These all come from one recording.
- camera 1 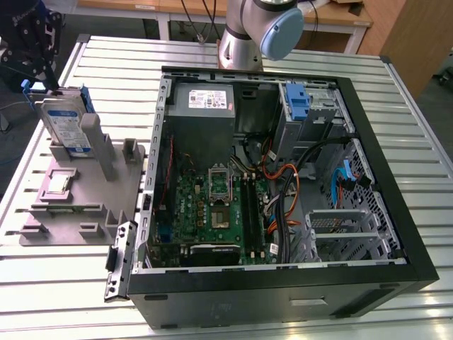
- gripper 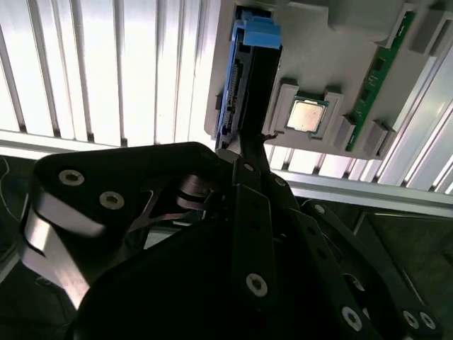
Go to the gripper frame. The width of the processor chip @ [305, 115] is 3.3 cm.
